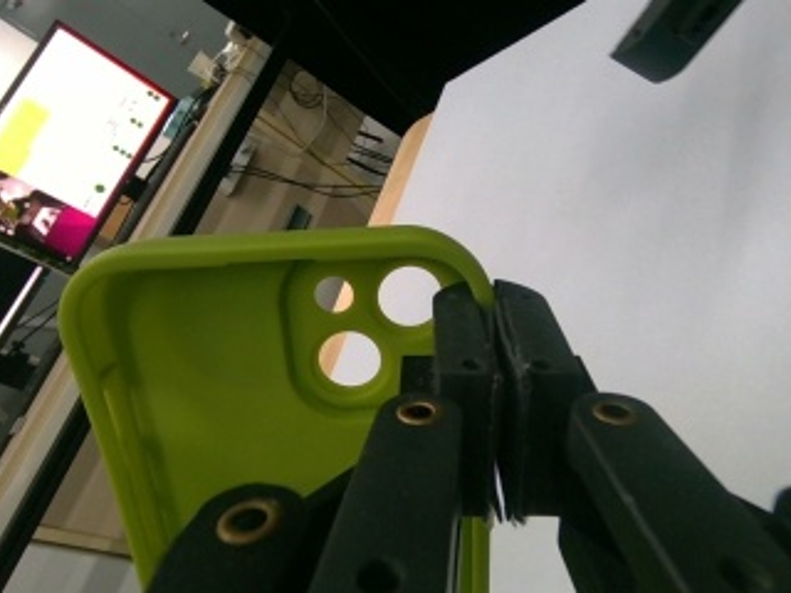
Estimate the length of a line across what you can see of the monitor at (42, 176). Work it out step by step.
Actual span ≈ 62.3 cm
Opposite edges: (1, 239), (118, 62)
Apparent span = √((118 - 1)² + (239 - 62)²) = 212 px
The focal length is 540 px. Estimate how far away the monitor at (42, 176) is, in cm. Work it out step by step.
Depth = focal length · actual span / apparent span = 540 · 62.3 / 212 = 158.7 cm
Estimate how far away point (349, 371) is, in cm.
48.3
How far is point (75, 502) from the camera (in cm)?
123.7
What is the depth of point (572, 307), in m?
0.32
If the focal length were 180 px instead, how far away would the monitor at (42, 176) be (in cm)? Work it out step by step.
Depth = focal length · actual span / apparent span = 180 · 62.3 / 212 = 52.9 cm
